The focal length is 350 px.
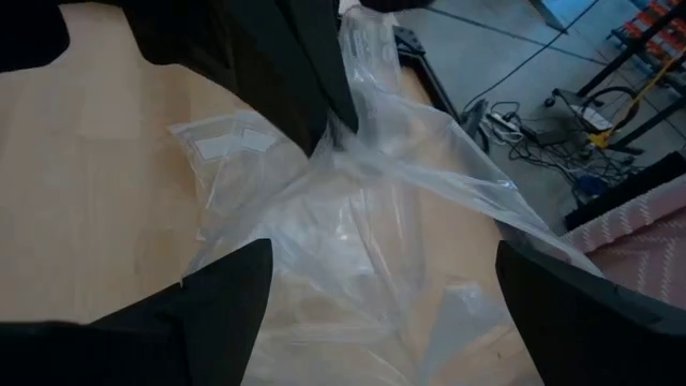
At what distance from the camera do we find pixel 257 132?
35.8cm

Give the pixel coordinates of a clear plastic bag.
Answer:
[354, 214]

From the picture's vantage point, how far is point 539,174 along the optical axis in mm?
1964

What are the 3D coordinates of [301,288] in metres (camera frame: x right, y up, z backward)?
(-0.036, -0.077, -0.284)

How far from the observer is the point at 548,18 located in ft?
12.736

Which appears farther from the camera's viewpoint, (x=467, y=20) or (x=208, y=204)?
(x=467, y=20)

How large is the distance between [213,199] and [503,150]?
1.950 meters

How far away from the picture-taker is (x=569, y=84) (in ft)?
9.768

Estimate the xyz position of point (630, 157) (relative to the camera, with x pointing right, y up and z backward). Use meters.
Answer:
(1.967, 0.259, -2.385)

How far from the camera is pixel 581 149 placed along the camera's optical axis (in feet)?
7.249

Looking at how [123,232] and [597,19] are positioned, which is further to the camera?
[597,19]

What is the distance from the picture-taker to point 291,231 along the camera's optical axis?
0.304 metres

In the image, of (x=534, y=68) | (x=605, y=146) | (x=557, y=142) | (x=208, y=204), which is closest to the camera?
(x=208, y=204)

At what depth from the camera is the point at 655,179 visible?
1.402m

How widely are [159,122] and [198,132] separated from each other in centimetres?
3.5

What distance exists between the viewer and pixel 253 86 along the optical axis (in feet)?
0.309

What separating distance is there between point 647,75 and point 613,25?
49.13 inches

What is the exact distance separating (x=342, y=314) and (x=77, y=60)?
0.335 meters
